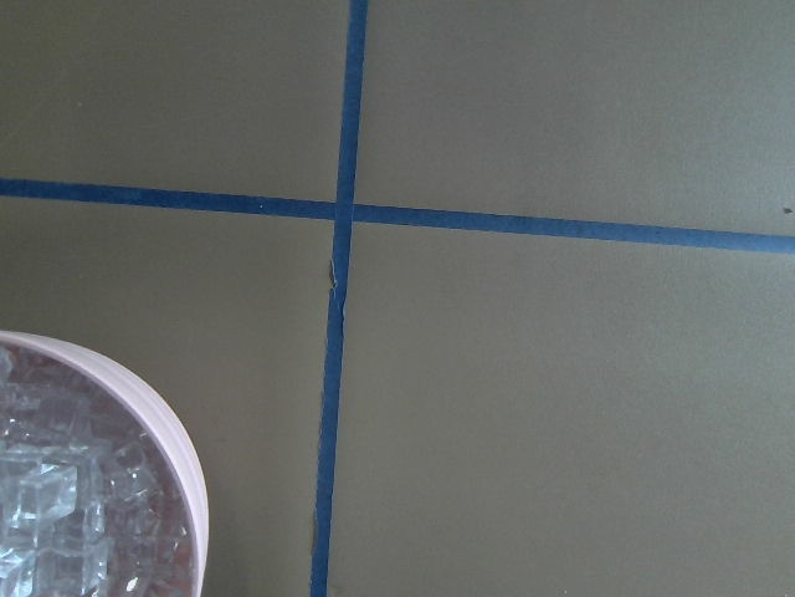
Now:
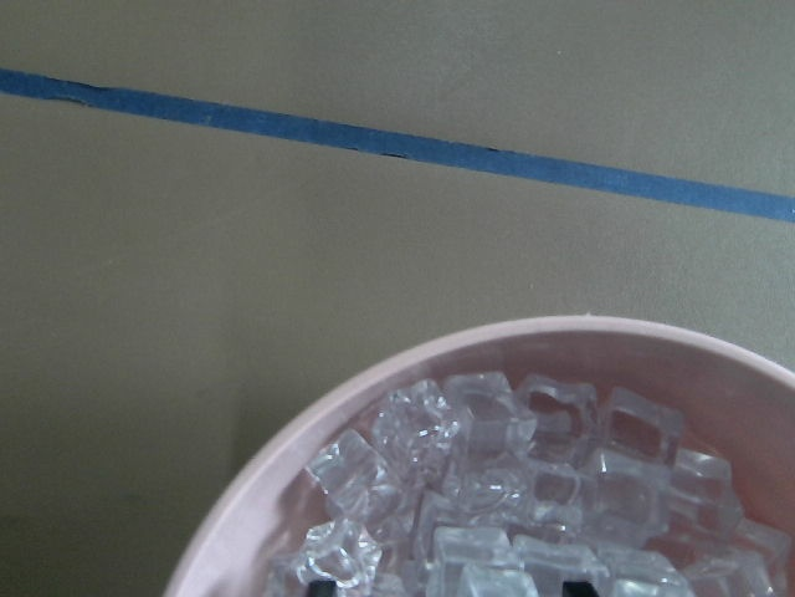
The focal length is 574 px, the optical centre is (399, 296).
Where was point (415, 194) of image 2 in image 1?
out of view
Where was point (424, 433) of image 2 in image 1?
out of view
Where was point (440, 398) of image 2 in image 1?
out of view
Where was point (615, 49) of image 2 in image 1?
[114, 98]
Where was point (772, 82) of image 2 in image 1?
[231, 113]
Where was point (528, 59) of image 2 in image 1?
[51, 112]
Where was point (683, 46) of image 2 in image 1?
[164, 91]
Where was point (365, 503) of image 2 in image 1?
out of view
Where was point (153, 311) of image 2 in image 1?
out of view
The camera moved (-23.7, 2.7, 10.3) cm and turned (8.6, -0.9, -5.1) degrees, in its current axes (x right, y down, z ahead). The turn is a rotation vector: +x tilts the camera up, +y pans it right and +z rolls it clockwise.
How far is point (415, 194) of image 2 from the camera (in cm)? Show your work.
In image 1: out of view, so can't triangulate
Depth by eye ≈ 23.2 cm
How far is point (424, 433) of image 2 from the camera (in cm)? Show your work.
In image 1: out of view, so can't triangulate
Depth by eye ≈ 17.5 cm
